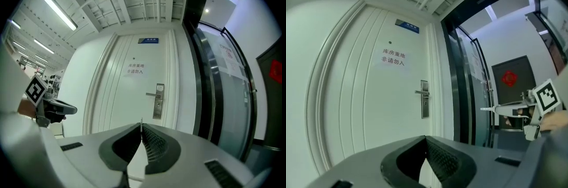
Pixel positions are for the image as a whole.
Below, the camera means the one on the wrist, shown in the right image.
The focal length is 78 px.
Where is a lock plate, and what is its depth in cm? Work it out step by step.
Position in the image: (424, 98)
Opposite edges: (421, 80), (425, 118)
Apparent span = sqrt((425 - 421)^2 + (118 - 80)^2) = 38 px
Real span: about 34.3 cm
Distance from the camera = focal length * real span / apparent span = 78 * 34.3 / 38 = 70.4 cm
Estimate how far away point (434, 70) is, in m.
0.790
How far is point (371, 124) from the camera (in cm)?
42.4
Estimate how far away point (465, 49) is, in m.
1.065
